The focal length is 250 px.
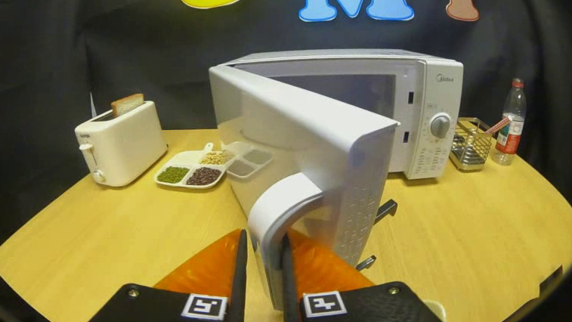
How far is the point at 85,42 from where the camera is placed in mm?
626

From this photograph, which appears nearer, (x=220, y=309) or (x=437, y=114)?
(x=220, y=309)

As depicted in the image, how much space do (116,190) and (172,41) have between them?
0.56m

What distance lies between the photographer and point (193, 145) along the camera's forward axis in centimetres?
67.5

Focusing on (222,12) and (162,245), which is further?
(222,12)

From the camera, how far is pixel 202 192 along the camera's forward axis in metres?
0.47

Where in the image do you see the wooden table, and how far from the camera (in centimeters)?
[112, 237], 32.7 centimeters

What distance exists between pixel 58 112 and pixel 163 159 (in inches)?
20.38

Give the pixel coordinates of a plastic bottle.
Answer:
(514,128)

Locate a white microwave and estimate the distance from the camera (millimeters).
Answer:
(422, 101), 328 millimeters

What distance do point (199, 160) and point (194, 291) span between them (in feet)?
1.72

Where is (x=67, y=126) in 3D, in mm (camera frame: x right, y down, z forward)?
(-808, -118, 646)

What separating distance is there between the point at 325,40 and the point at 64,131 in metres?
0.98

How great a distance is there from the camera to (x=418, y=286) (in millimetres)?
227

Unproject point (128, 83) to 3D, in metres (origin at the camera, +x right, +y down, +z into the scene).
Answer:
(-0.579, -0.314, 0.733)

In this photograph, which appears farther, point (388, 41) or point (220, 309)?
point (388, 41)

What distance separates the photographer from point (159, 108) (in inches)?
30.82

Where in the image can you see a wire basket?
(469,145)

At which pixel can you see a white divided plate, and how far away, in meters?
(199, 168), 0.545 meters

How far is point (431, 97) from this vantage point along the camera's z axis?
1.057 feet

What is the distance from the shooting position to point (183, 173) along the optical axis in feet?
1.72

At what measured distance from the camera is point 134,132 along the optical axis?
19.36 inches

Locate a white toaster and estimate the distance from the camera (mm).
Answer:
(120, 143), 444 mm
